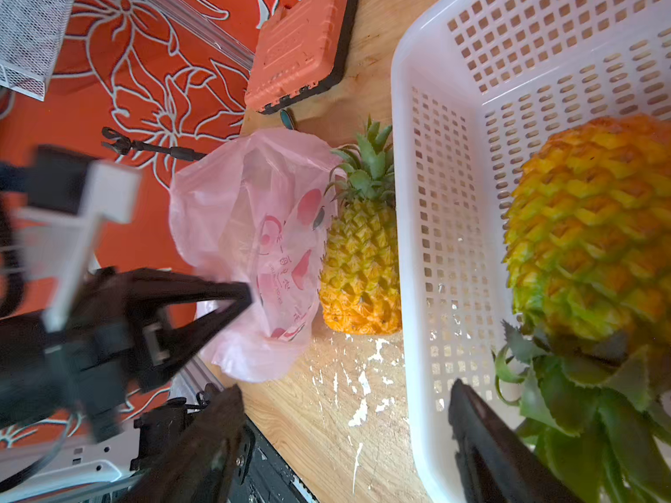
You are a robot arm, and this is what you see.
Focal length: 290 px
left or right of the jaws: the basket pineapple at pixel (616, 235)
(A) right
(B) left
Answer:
(A) right
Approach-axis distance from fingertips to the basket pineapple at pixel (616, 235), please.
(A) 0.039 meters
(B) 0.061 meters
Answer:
(B) 0.061 meters
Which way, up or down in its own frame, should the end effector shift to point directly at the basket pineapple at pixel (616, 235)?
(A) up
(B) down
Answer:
(A) up
